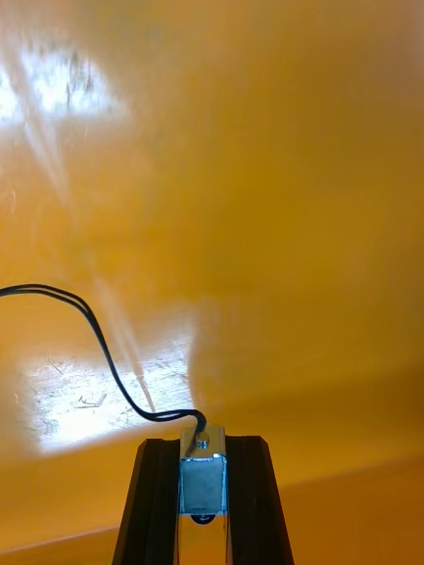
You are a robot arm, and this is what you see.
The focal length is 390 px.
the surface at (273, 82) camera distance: 9.7 centimeters
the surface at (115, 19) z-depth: 8.8 centimeters
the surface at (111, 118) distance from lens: 9.8 centimeters
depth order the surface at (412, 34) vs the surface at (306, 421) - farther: the surface at (306, 421)
